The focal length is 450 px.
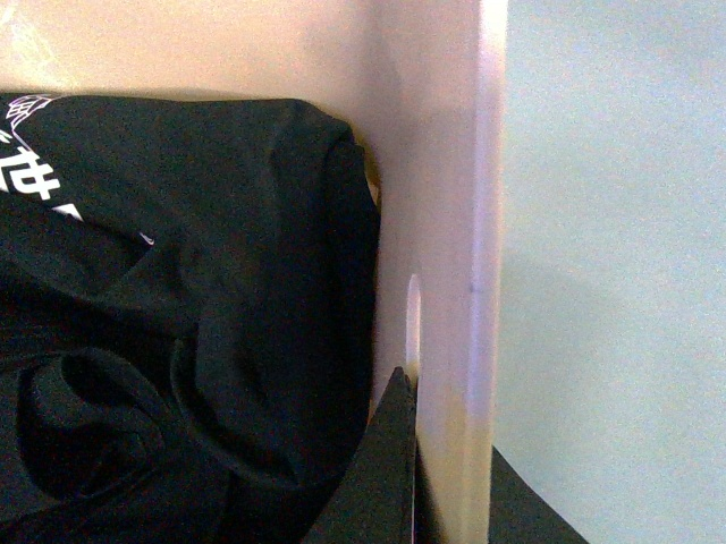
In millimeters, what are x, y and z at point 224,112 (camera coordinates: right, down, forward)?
(-59, -71, 192)

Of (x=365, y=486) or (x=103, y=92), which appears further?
(x=103, y=92)

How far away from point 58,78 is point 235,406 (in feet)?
0.565

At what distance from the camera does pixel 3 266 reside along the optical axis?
0.682 feet

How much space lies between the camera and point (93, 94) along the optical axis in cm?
21.3

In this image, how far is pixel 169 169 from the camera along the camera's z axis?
18.7 centimetres

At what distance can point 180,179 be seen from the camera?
186 millimetres

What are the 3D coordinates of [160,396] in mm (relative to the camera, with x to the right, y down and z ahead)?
(-91, 53, 201)

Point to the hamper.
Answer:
[454, 170]

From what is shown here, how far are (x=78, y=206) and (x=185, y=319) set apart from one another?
7.5 centimetres

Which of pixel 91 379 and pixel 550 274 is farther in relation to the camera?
pixel 550 274

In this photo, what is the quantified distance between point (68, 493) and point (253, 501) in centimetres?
7.6

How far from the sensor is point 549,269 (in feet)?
1.167

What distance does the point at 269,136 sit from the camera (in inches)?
7.25

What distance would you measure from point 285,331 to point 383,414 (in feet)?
0.331

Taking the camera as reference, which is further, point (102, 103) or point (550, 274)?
point (550, 274)

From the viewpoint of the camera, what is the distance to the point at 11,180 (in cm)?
21.0

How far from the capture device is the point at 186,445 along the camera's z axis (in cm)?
20.0
